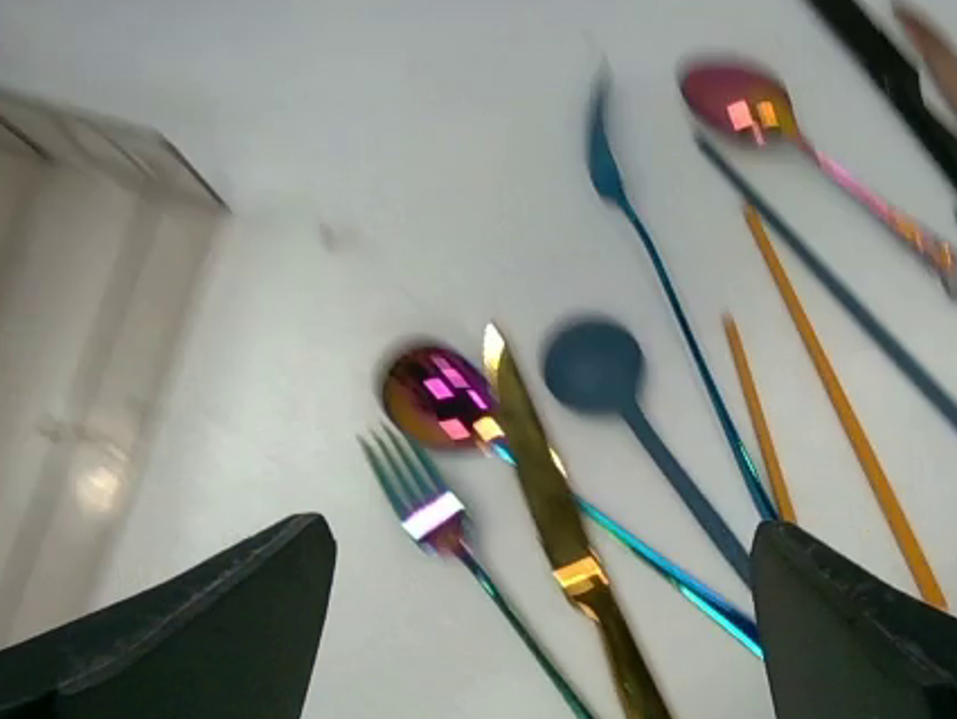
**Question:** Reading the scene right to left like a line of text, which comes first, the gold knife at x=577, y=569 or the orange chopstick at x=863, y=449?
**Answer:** the orange chopstick

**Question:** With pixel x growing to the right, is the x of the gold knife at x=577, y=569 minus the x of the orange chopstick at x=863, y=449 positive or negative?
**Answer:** negative

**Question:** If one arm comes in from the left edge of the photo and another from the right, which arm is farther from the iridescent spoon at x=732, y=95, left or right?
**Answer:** left

